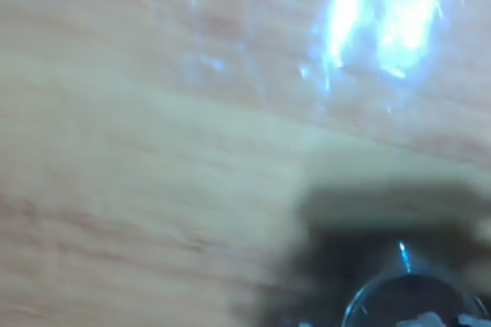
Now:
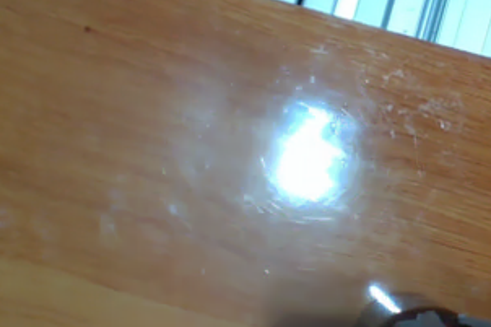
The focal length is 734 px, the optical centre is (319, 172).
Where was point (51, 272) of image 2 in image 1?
[262, 112]
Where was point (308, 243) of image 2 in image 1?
[482, 80]
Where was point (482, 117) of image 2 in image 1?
out of view
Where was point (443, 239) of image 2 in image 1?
out of view
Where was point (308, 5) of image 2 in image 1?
out of view
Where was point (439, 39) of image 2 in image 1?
out of view
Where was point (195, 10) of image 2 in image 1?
out of view
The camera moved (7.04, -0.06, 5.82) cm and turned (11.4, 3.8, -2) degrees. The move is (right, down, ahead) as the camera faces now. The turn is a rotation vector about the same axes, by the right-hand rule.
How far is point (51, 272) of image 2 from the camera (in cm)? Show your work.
In image 1: (262, 112)
Lens distortion: small
Without the rotation = (262, 112) rotated by (-11.4, -3.8, 2) degrees = (212, 256)
Parallax in x = 212 - 51 = 161 px
Pixels from centre = 212 - 319 = -107 px
Depth = (focal length · move right - pixels from centre · move ahead) / parallax = (734 · 7.04 - (-107) · 5.82) / 161 = (5167.36 - (-622.74)) / 161 = 5790.1 / 161 = 36.0 cm
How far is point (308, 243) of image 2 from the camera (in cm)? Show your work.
In image 1: (482, 80)
Lens distortion: small
Without the rotation = (482, 80) rotated by (-11.4, -3.8, 2) degrees = (431, 232)
Parallax in x = 431 - 308 = 123 px
Pixels from centre = 431 - 319 = 112 px
Depth = (focal length · move right - pixels from centre · move ahead) / parallax = (734 · 7.04 - 112 · 5.82) / 123 = (5167.36 - 651.84) / 123 = 4515.52 / 123 = 36.7 cm
